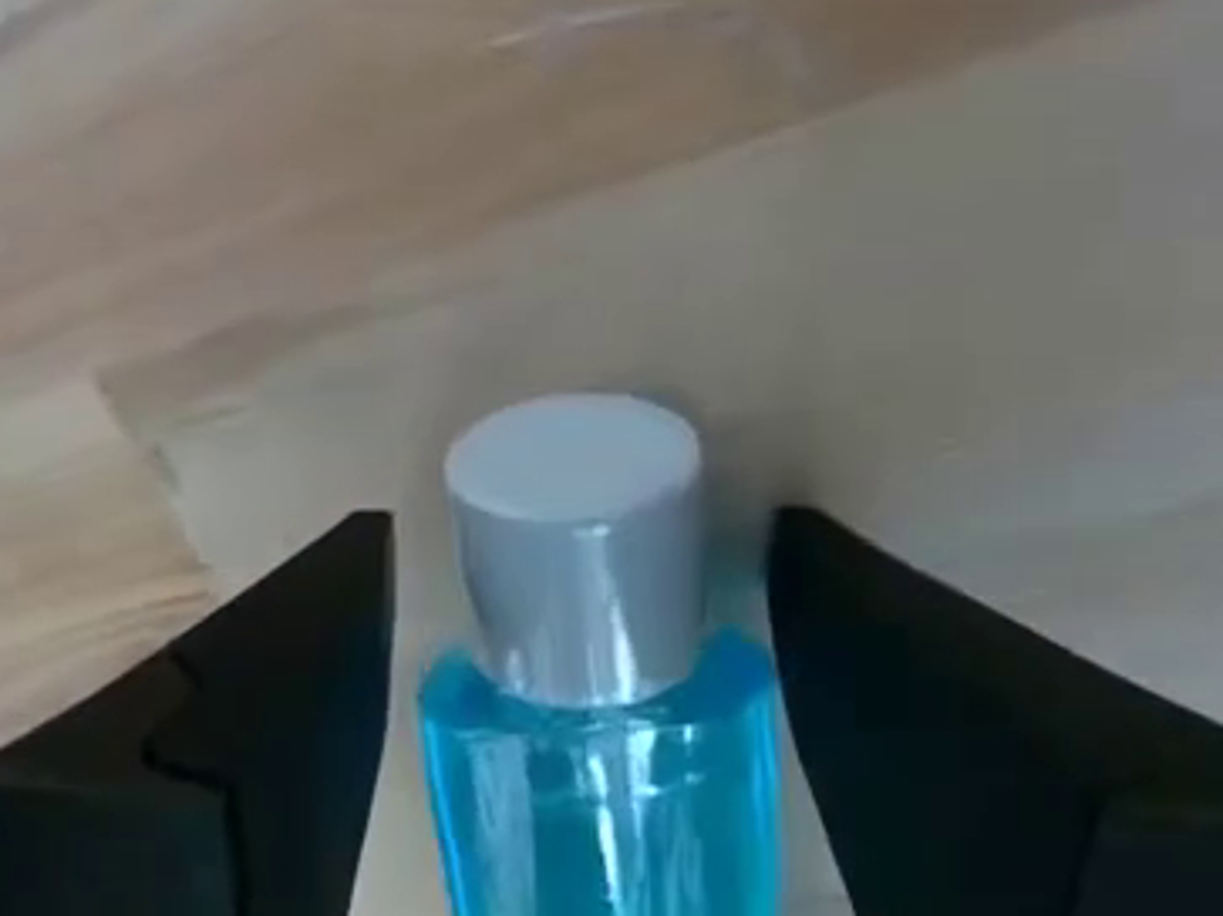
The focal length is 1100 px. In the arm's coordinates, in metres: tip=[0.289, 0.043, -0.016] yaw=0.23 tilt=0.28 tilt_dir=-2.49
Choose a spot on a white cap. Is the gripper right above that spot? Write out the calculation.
White cap: at (581, 466)
Where the gripper would land: (584, 558)
Error right in the picture ≈ 0.001 m
Error up in the picture ≈ 0.016 m
Picture right, in the arm's axes = (cos(yaw), sin(yaw)) = (cos(0.23), sin(0.23)) = (0.974, 0.228)
Picture up, in the arm's axes = (-sin(yaw), cos(yaw)) = (-0.228, 0.974)
Move = error right × picture right + error up × picture up = 0.001 × (0.974, 0.228) + 0.016 × (-0.228, 0.974) = (-0.003, 0.016) m
Target = tip + move = (0.289, 0.043) + (-0.003, 0.016) = (0.286, 0.059) m
Distance to move = √((-0.003)² + 0.016²) = 0.016 m
Lined up (within 0.02 m)? 0.016 < 0.02, so yes
